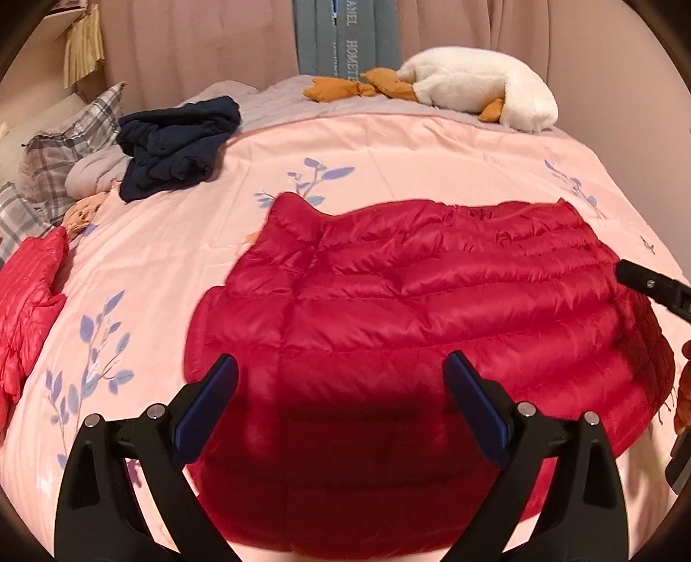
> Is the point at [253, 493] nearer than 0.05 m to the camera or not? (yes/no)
no
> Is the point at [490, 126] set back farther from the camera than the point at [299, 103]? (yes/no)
no
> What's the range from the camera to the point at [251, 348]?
0.136 m from the camera.
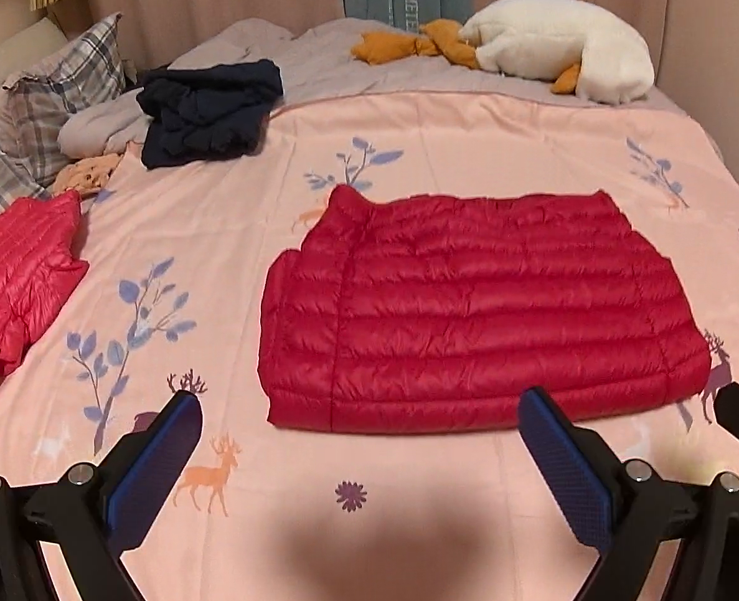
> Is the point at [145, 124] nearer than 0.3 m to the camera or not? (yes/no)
no
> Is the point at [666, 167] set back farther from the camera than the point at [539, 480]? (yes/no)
yes
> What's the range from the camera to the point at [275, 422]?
0.310 m from the camera.
